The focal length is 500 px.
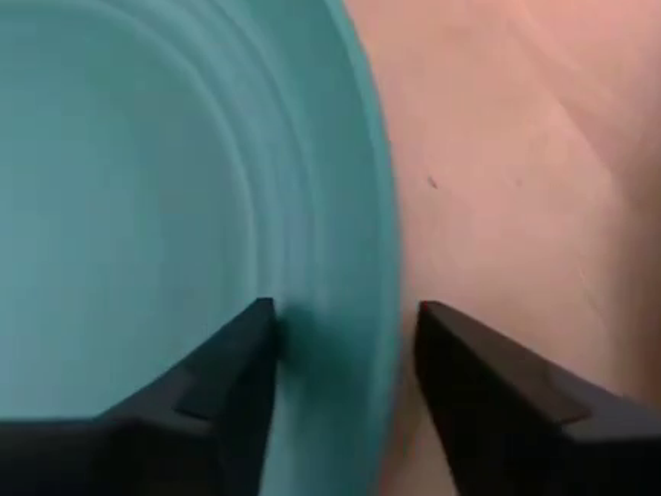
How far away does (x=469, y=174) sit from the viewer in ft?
0.359

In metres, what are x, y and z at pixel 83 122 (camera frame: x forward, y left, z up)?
(0.124, 0.064, 0.033)

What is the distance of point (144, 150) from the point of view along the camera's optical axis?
0.394ft

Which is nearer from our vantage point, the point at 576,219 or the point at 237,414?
the point at 237,414

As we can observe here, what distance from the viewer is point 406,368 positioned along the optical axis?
0.104 metres

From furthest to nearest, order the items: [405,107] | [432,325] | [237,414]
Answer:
[405,107] > [432,325] > [237,414]

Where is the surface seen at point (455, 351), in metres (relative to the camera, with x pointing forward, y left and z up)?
(0.086, -0.021, -0.018)

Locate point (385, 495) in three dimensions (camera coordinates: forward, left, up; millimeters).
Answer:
(100, -11, -50)

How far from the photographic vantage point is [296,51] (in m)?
0.113

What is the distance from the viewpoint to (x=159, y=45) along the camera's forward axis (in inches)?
4.73

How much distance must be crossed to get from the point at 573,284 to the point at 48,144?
5.13 inches

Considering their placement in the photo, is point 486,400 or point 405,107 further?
point 405,107

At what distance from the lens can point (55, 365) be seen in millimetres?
117

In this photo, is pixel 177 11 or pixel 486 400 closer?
pixel 486 400

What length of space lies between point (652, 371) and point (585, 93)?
0.189ft

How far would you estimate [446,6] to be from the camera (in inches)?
4.69

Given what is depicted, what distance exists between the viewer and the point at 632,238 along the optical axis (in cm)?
10.0

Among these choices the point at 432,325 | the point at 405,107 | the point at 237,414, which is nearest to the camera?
the point at 237,414

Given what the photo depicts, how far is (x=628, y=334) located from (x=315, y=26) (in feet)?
0.301

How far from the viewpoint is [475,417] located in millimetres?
82

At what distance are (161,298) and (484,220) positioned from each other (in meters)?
0.075

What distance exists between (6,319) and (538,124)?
0.447 ft

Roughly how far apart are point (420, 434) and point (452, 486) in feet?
0.036
